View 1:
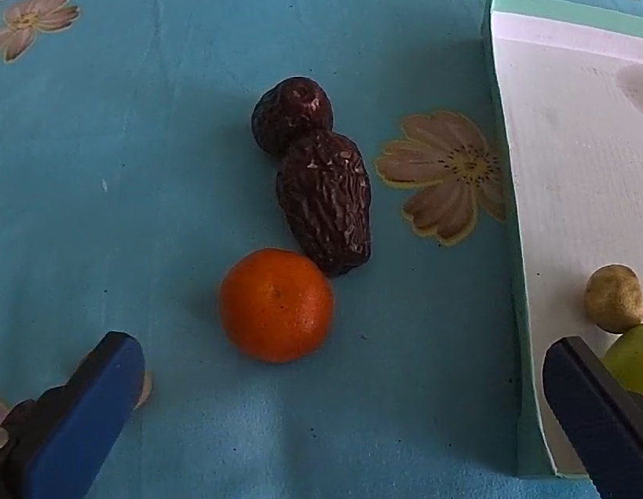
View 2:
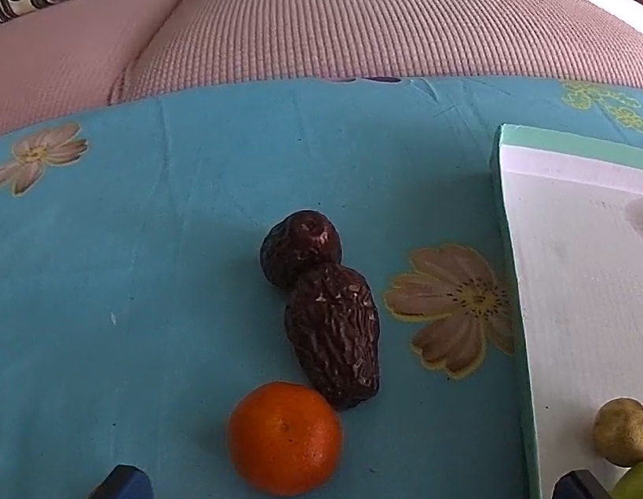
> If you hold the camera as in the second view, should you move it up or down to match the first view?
down
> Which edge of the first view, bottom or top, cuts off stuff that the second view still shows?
top
